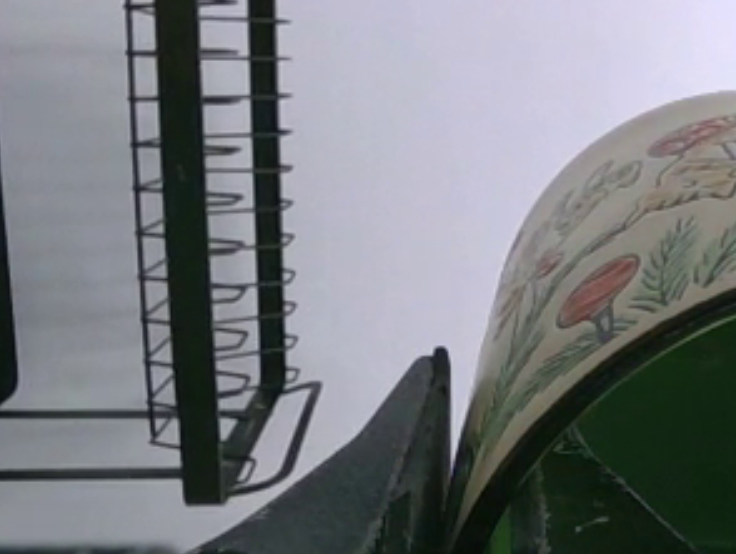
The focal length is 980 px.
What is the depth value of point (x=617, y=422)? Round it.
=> roughly 7 inches
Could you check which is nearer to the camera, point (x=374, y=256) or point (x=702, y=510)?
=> point (x=702, y=510)
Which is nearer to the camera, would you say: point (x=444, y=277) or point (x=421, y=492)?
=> point (x=421, y=492)
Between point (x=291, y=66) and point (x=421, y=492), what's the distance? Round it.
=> roughly 27 inches
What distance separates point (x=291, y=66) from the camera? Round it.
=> roughly 29 inches
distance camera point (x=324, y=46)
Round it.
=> roughly 29 inches
